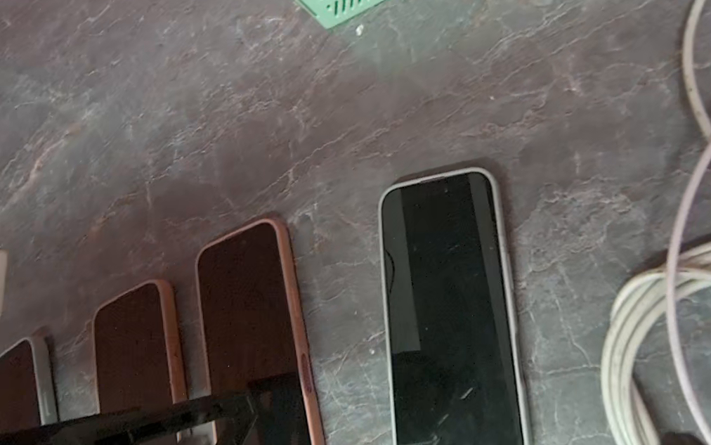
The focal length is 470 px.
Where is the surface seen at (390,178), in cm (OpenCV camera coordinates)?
(2.4, -2.6, 30.1)

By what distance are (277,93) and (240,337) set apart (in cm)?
16.4

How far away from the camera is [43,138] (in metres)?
0.501

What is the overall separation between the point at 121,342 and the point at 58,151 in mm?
204

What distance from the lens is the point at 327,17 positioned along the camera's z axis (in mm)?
334

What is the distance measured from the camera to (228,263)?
343 mm

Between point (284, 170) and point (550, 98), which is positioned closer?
point (550, 98)

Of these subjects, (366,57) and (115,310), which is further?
(115,310)

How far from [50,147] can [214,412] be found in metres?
0.374

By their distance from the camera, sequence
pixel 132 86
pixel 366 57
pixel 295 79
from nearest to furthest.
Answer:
pixel 366 57
pixel 295 79
pixel 132 86

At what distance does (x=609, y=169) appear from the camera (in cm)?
23.3

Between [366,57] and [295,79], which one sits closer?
[366,57]

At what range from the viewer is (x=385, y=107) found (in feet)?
1.021

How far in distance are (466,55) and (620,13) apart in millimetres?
91

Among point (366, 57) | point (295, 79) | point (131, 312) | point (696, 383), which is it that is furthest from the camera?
point (131, 312)

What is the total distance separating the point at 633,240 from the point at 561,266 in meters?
0.038

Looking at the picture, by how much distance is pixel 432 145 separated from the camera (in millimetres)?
289

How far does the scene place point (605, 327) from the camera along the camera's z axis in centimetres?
22.3

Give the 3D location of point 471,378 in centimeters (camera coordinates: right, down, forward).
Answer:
(6.2, 7.6, 24.6)

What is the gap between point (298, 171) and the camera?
0.339 metres

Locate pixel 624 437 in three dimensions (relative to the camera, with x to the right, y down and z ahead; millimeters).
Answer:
(122, 90, 202)

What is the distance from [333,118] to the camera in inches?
13.06

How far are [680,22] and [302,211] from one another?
0.822ft
